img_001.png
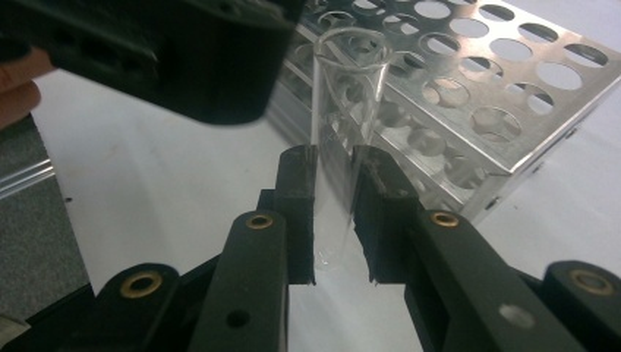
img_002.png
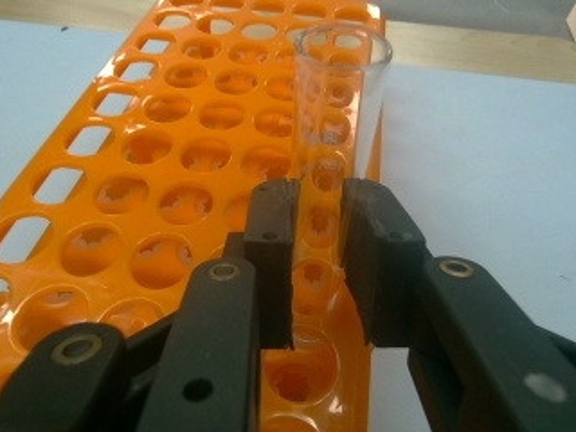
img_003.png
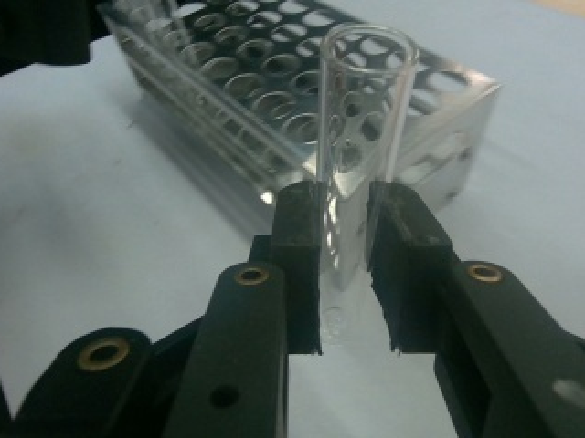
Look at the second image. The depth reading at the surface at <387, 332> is 8.2 cm.
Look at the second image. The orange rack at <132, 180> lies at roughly 13.5 cm from the camera.
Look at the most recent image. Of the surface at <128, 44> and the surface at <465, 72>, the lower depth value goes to the surface at <465, 72>.
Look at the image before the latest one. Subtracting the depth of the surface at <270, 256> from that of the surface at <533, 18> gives 155.4 cm.
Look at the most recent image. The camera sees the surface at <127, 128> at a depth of 30.8 cm.
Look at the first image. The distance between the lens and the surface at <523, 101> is 12.7 cm.
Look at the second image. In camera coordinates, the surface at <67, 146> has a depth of 14.6 cm.
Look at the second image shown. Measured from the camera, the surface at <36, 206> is 12.8 cm away.
